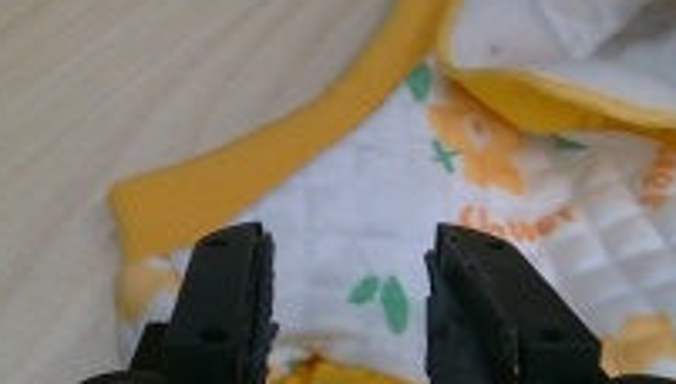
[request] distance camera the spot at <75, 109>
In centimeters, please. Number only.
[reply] 18.4
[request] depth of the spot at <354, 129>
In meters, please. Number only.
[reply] 0.167
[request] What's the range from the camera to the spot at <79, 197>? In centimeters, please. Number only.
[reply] 17.2
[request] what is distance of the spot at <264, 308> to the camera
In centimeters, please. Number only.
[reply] 9.0
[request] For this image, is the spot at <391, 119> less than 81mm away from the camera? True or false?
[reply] false
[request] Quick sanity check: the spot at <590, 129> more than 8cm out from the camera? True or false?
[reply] true
